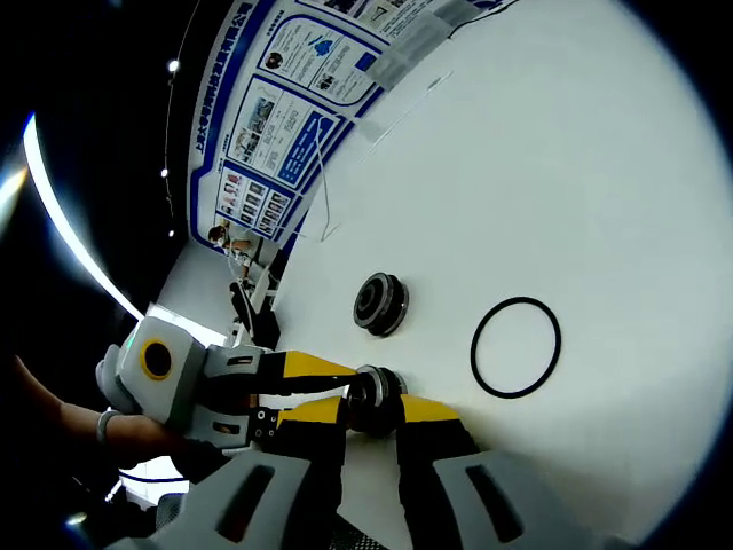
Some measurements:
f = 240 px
In terms of distance to the camera, which is greater: the spot at 168,314 or the wheel at 376,399?
Answer:
The spot at 168,314.
What depth would a depth sensor at the camera report for the spot at 192,414? Use centimetres.
Answer:
Approximately 12.2cm.
What's the camera's distance to the spot at 331,158? Use centimetres.
Answer:
Approximately 232.5cm.
